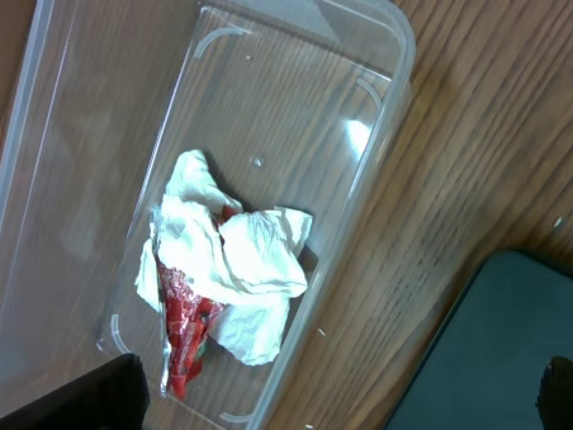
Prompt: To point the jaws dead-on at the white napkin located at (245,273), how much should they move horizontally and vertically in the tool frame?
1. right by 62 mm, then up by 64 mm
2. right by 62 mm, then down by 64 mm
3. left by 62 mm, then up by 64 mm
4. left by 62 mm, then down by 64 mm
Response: 4

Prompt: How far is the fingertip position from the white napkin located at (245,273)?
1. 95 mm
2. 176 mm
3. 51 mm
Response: 2

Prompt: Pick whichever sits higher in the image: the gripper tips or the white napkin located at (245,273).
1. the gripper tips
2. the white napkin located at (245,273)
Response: 2

